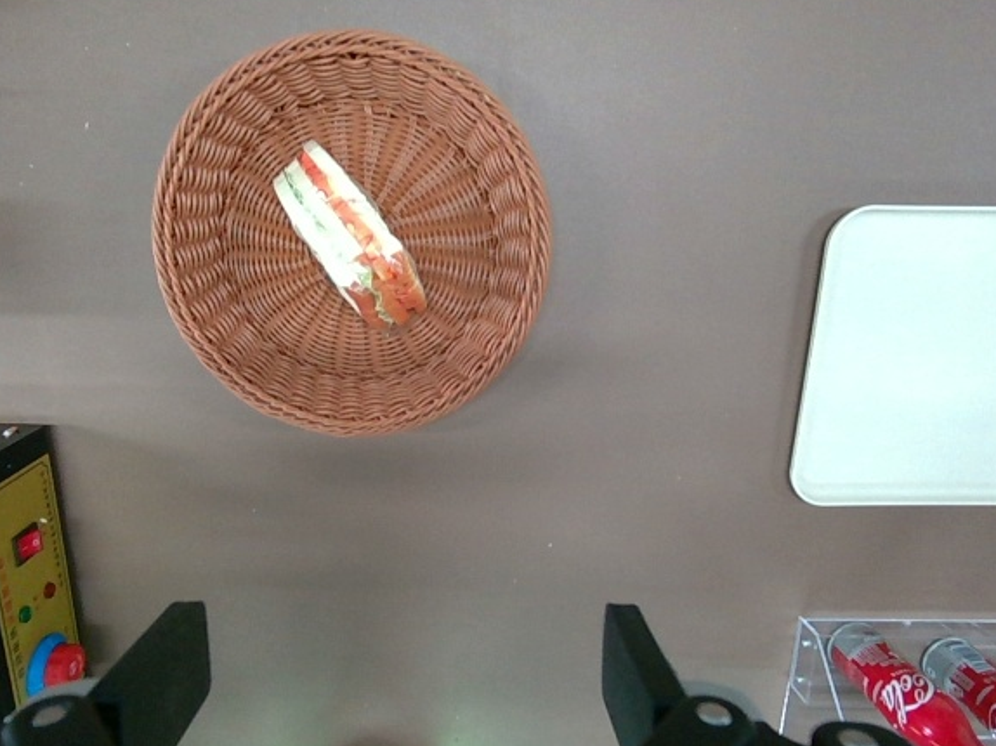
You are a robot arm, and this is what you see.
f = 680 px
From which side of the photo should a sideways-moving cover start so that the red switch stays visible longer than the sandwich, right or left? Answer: right
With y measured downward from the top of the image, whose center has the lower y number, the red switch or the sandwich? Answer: the sandwich
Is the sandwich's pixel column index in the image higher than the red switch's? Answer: yes
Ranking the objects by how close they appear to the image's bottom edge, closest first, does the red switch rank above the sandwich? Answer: yes
